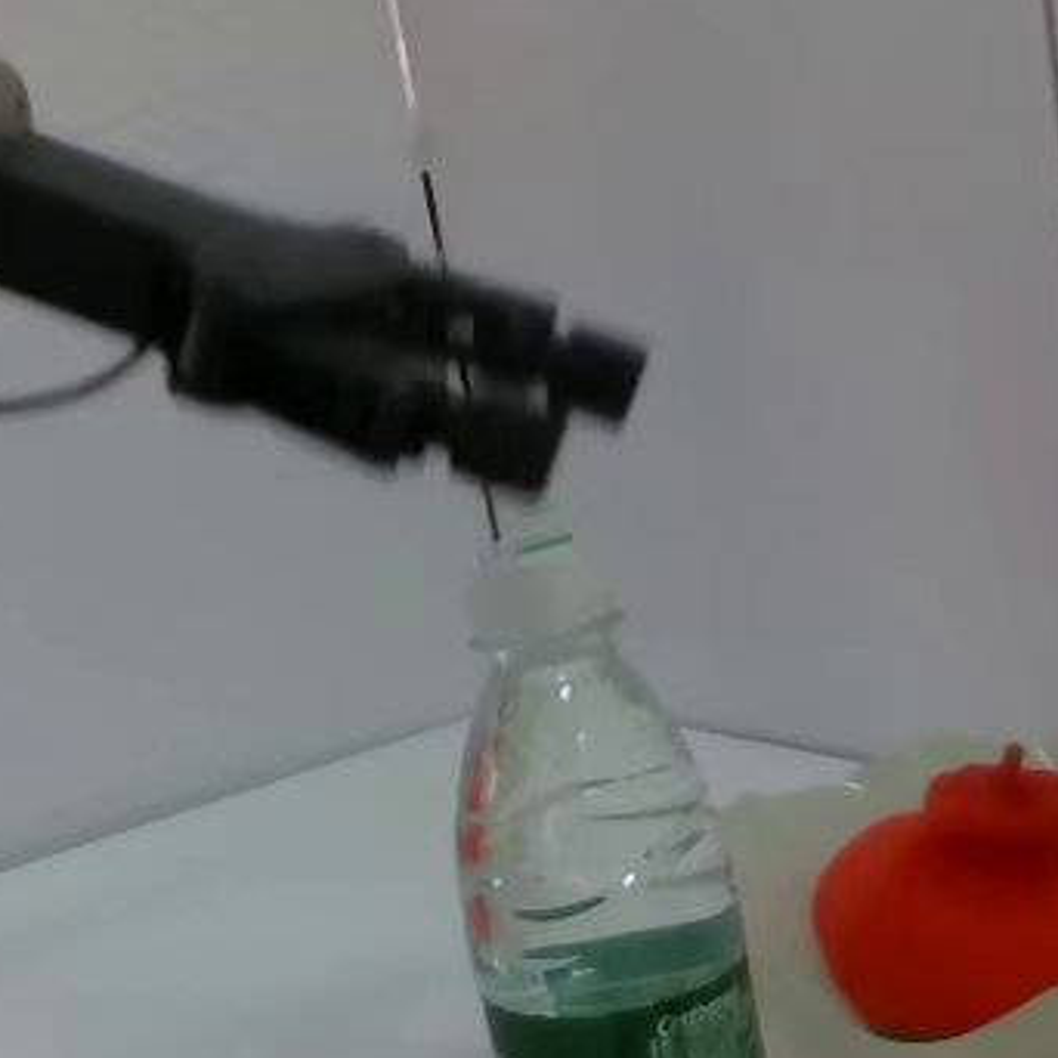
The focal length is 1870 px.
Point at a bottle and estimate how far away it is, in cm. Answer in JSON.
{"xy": [623, 1010], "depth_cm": 39.6}
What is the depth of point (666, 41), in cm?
77.0
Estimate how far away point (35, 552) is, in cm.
91.3
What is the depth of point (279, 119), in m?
0.921
